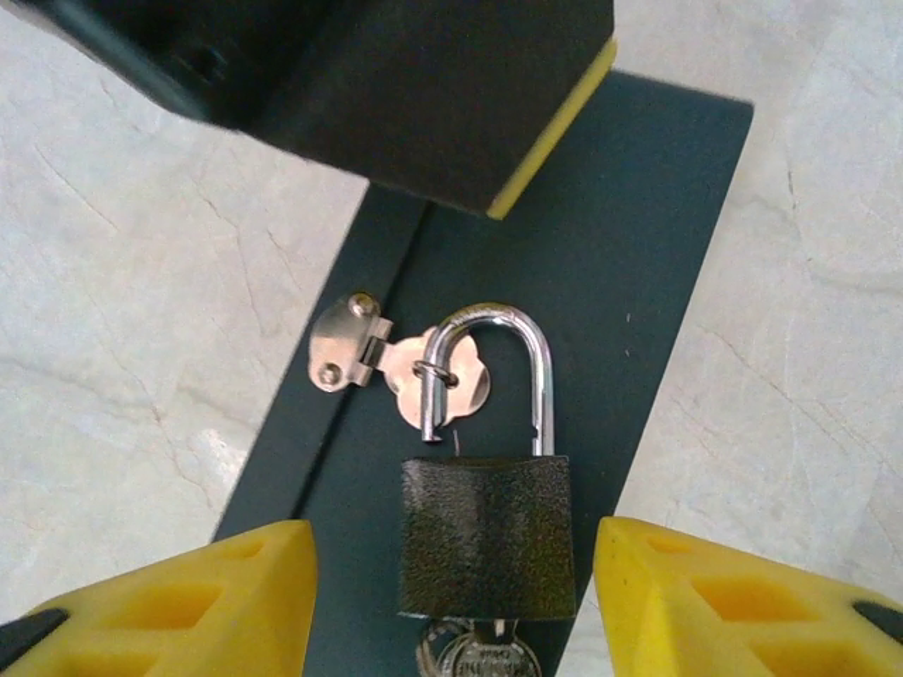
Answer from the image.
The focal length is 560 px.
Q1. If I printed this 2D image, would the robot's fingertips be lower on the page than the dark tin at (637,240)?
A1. yes

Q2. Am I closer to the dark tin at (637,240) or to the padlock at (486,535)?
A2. padlock

